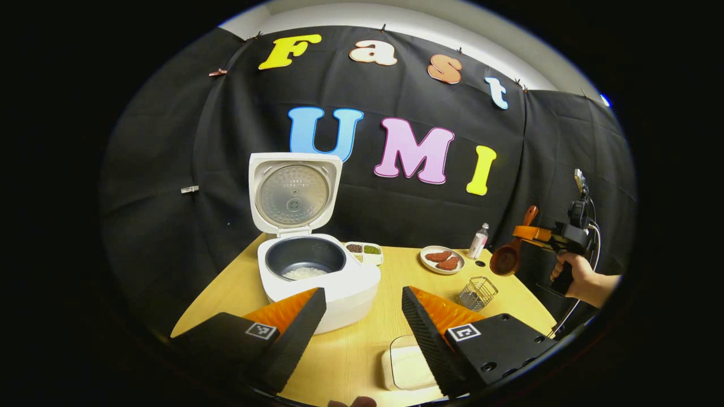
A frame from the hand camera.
the surface at x=461, y=223 to the white rice cooker at x=317, y=277 straight line (inches) = 33.4
camera-to-white rice cooker at x=317, y=277 distance (inches) = 11.8
the surface at x=375, y=253 z-depth (inches) = 27.8
depth reading for the surface at x=396, y=89 (inches) = 25.1
shallower of the surface at x=323, y=236 and the surface at x=220, y=177 = surface at x=323, y=236
depth reading for the surface at x=263, y=95 (inches) = 23.4
depth reading for the surface at x=461, y=223 (inches) = 34.5
